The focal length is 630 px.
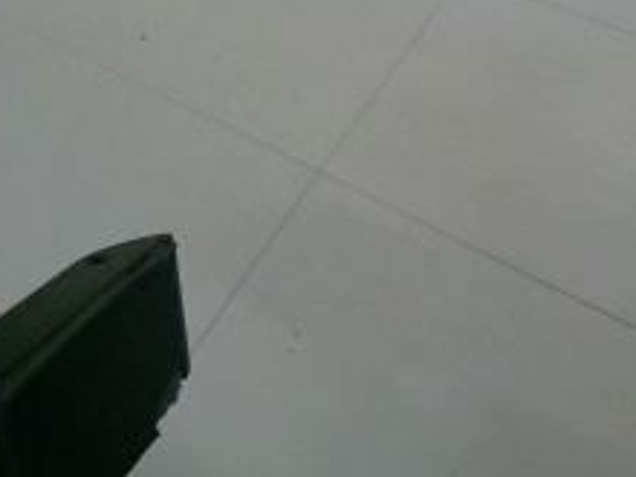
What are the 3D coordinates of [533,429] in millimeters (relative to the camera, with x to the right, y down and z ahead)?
(56, 50, 156)

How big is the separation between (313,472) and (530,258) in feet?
0.273

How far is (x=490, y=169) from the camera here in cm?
18.8

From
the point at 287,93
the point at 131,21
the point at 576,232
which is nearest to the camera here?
the point at 576,232

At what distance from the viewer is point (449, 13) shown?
0.216m

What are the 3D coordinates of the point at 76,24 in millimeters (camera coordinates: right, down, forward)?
(-90, -82, 257)

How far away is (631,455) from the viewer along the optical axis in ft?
0.483

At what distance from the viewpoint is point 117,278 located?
80 millimetres

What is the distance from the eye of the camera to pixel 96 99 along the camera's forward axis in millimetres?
239

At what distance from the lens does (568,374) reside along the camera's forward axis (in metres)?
0.159

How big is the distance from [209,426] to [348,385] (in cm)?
4.0

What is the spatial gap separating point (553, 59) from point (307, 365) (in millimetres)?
126

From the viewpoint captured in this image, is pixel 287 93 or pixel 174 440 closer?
pixel 174 440

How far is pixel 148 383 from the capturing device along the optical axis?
0.083 metres

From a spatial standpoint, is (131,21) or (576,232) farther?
(131,21)

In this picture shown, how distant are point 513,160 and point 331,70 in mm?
72

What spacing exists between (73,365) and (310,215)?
13.2cm

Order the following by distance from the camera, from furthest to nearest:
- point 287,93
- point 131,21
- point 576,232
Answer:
point 131,21, point 287,93, point 576,232

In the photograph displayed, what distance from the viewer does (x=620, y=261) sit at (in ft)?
0.546

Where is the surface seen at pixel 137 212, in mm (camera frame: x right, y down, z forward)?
(-56, -9, 215)

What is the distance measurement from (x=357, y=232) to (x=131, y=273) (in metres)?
0.115

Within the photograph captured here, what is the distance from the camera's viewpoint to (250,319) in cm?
19.0

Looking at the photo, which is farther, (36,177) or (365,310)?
(36,177)
